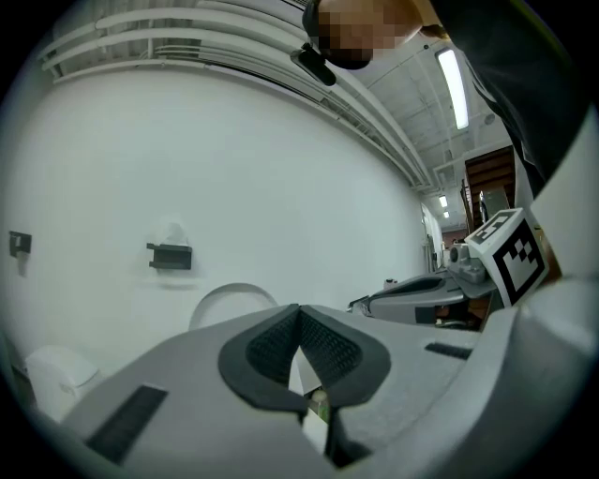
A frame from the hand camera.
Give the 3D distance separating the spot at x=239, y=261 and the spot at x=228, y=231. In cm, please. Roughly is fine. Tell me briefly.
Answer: A string stretched from the spot at x=239, y=261 to the spot at x=228, y=231 would measure 15 centimetres.
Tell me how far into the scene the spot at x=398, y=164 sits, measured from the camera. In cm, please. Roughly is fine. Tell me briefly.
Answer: The spot at x=398, y=164 sits 181 centimetres from the camera.
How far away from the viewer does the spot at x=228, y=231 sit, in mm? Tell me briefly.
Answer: Looking through the camera, the spot at x=228, y=231 is about 624 millimetres away.
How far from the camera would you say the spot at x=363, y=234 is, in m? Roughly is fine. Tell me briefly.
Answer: The estimated depth of the spot at x=363, y=234 from the camera is 1.20 metres.
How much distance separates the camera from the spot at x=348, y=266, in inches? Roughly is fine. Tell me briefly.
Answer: Relative to the camera, the spot at x=348, y=266 sits at a depth of 41 inches.
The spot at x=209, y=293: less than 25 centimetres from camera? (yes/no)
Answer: No.
